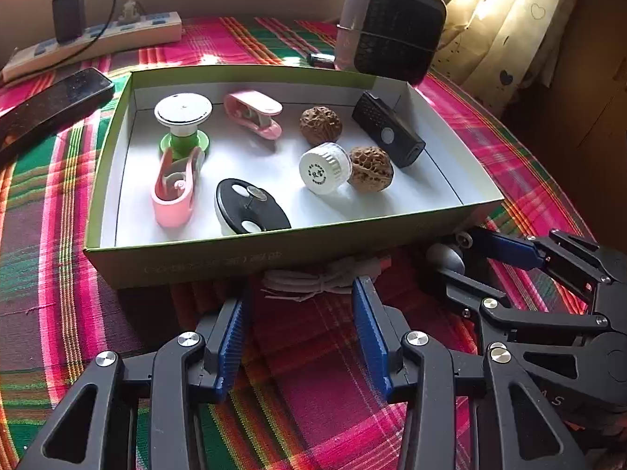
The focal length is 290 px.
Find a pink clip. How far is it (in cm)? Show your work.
Position in the image: (250, 108)
Opposite edges: (246, 127), (264, 94)
Span in pixels = sqrt((264 - 246)**2 + (127 - 94)**2) = 38 px
Actual span ~ 2.6 cm
Depth = focal length * actual span / span in pixels = 290 * 2.6 / 38 = 19.8 cm
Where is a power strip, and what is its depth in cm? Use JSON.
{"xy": [157, 29], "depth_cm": 26.6}
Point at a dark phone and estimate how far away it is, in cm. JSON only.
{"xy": [66, 102], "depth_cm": 16.7}
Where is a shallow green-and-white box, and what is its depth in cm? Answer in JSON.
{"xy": [445, 193], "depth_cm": 20.6}
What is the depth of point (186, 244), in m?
0.098
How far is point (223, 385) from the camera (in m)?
0.066
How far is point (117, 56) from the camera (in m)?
0.249
